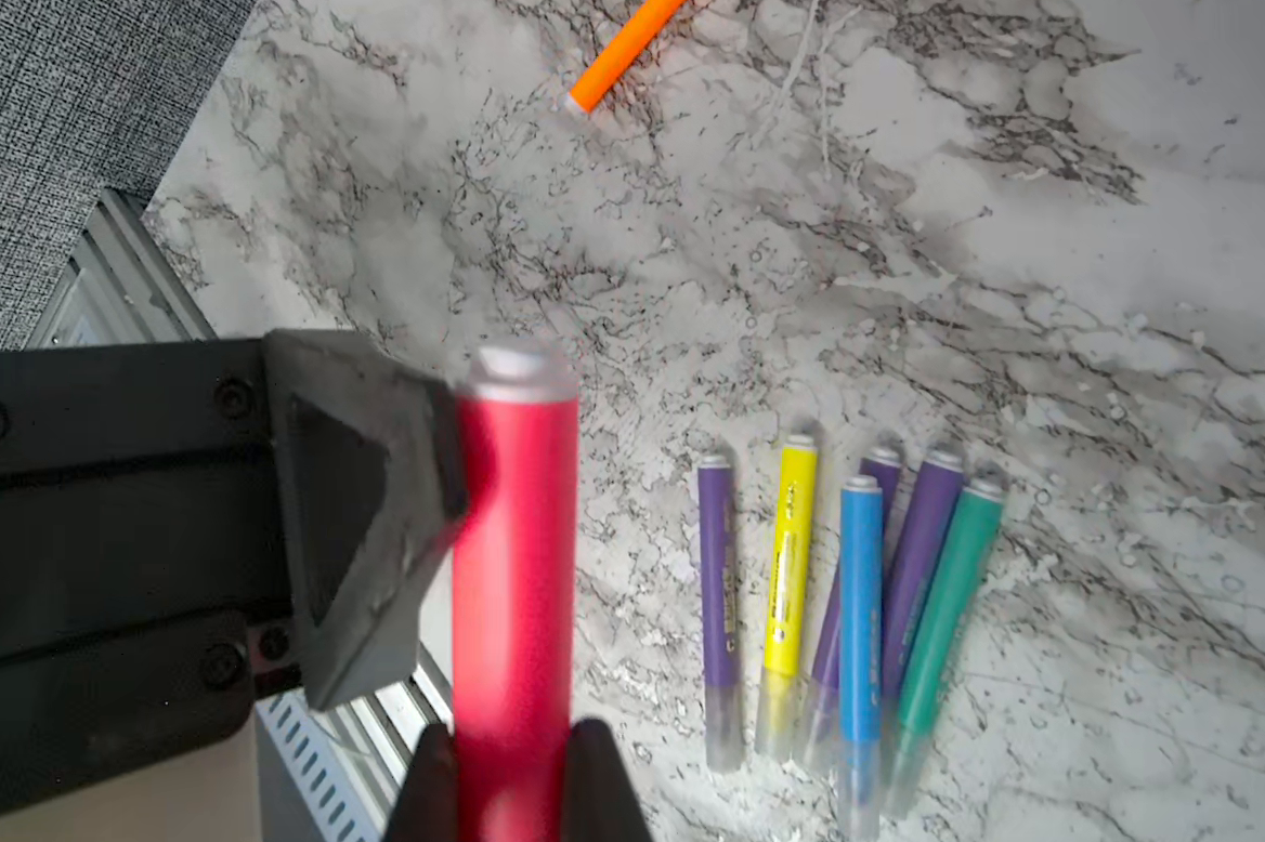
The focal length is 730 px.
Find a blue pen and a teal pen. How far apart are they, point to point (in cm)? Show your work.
Blue pen: at (857, 776), depth ≈ 29.1 cm
Teal pen: at (973, 528), depth ≈ 29.1 cm
Gap across the image ≈ 10.4 cm
Depth gap = 29.1 - 29.1 = 0.0 cm
Total distance = √(gap across the image² + depth gap²) = √(10.4² + 0.0²) = 10.4 cm
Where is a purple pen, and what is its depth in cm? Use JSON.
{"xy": [713, 474], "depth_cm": 34.9}
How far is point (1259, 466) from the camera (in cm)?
26.0
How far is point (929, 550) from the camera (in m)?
0.30
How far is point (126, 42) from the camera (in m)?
0.60
